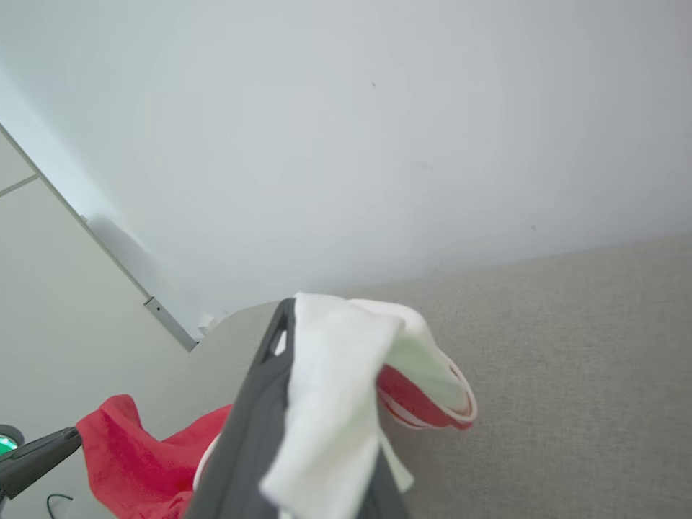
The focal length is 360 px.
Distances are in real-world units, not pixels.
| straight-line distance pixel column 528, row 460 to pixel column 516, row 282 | 7 inches. |
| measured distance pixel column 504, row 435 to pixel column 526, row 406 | 1 inch. |
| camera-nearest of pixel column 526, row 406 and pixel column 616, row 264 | Pixel column 526, row 406. |
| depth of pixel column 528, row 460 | 9 inches. |
